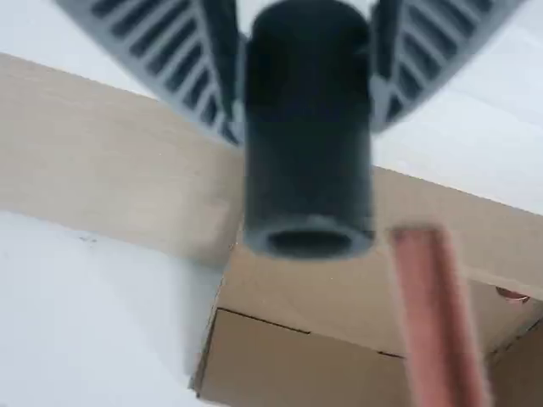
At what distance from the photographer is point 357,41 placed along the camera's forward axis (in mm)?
109

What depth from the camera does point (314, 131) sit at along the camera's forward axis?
0.103m

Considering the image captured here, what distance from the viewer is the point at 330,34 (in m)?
0.107

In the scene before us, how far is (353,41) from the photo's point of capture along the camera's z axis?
0.108 m

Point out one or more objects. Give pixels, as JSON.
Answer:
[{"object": "black sleeve", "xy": [310, 178]}]

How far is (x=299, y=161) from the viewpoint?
0.336 feet
